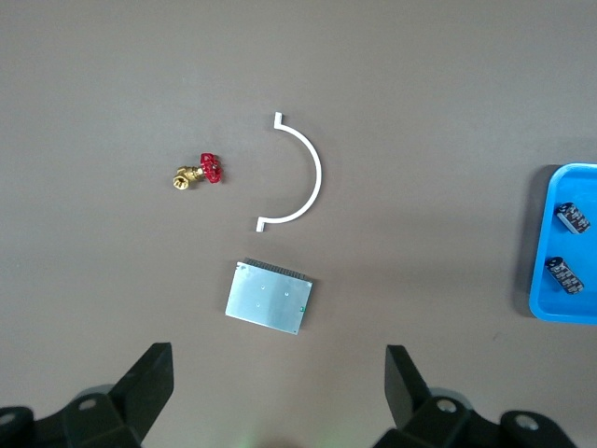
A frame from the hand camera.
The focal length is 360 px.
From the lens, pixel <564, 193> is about 59.3 cm away.
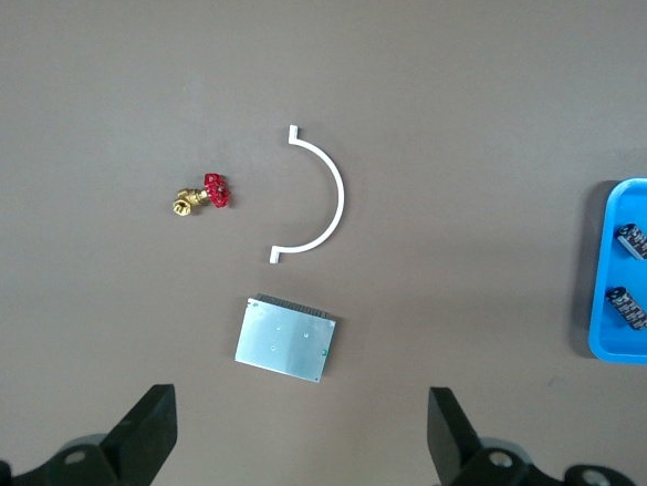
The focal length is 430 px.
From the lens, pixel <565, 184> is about 60.7 cm away.
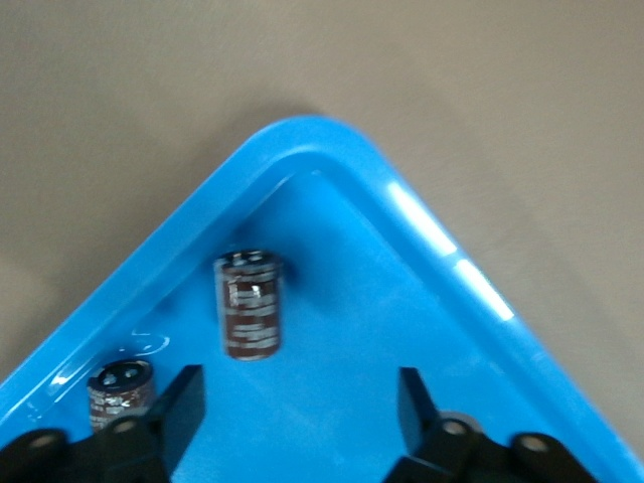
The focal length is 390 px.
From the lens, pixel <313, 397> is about 21.6 cm away.
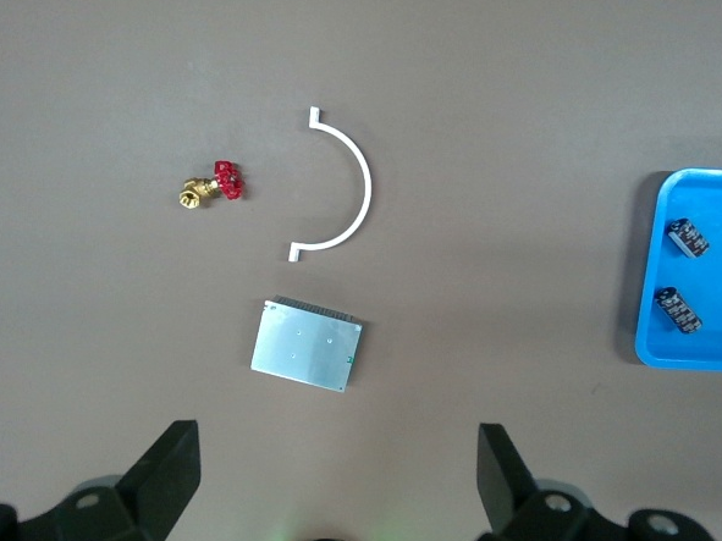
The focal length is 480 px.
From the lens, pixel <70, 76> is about 60.9 cm away.
